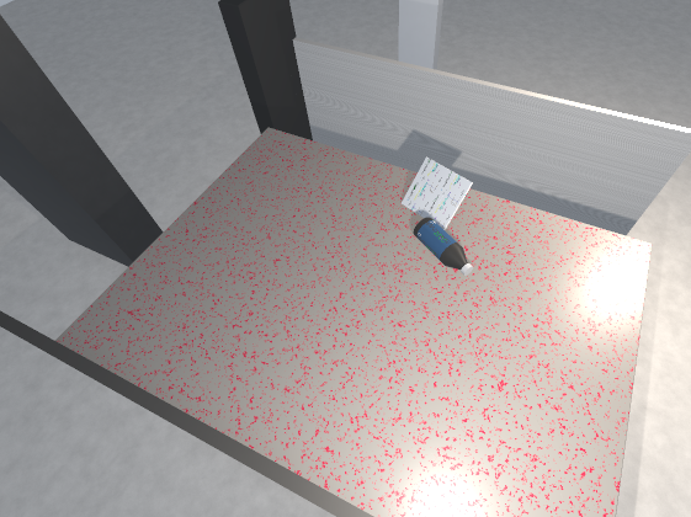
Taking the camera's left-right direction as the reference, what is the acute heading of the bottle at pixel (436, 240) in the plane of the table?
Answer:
approx. 57°
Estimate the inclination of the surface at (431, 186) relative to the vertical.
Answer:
approx. 46°
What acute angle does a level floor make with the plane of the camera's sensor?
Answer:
approx. 37°
